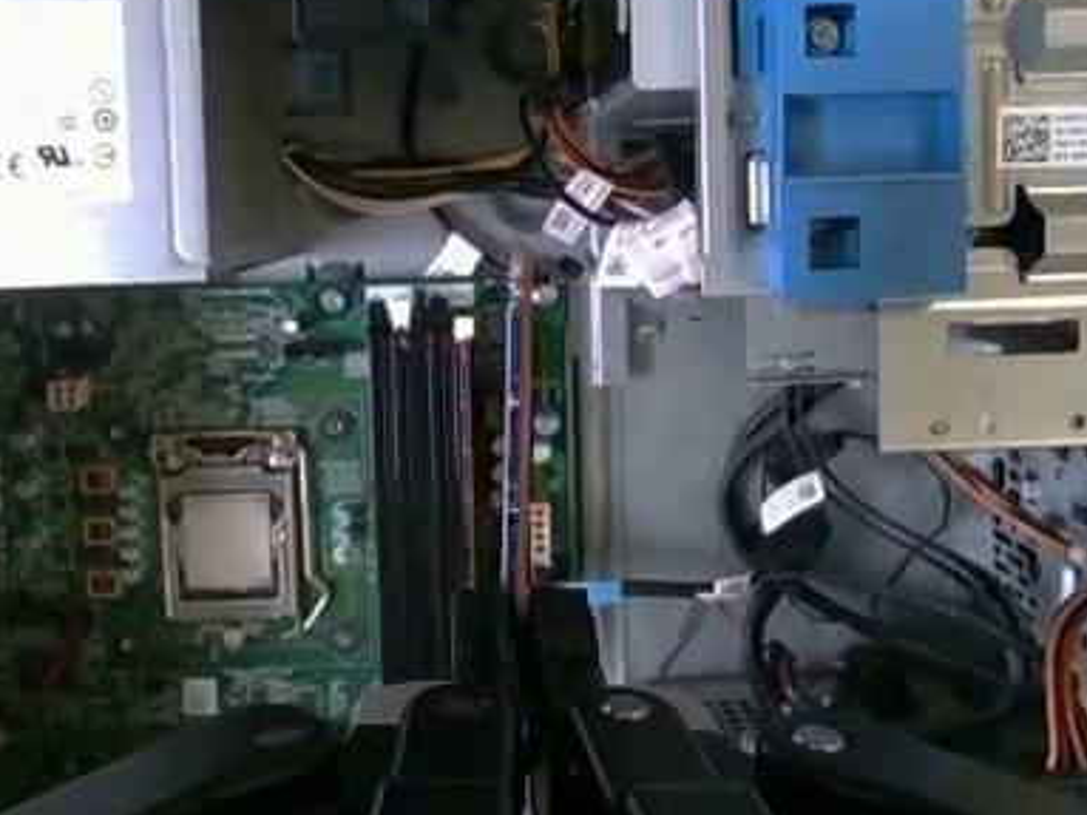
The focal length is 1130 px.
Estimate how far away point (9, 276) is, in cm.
24.2
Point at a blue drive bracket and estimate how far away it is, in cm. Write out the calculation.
Pixel: (855, 7)
Edge pixels: (756, 99), (963, 97)
Span in pixels = √((963 − 756)² + (99 − 97)²) = 207 px
Real span ≈ 4.2 cm
Depth = focal length × real span / span in pixels = 1130 × 4.2 / 207 = 22.9 cm
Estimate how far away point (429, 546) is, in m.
0.383
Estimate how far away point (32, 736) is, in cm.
39.5
